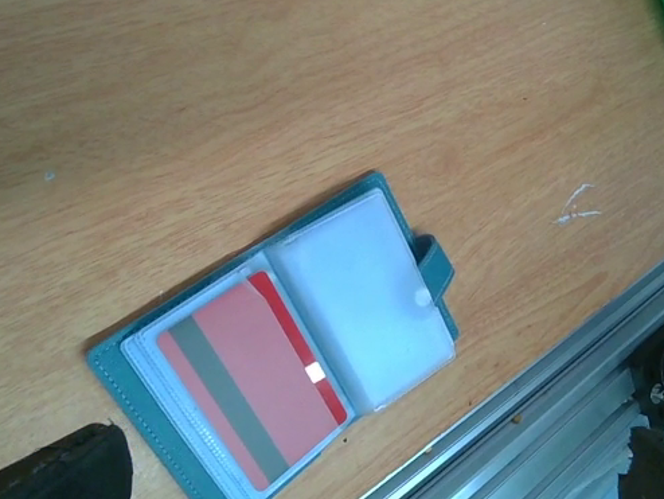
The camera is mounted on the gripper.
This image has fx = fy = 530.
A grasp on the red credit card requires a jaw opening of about five centimetres.
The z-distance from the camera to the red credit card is twenty-three centimetres.
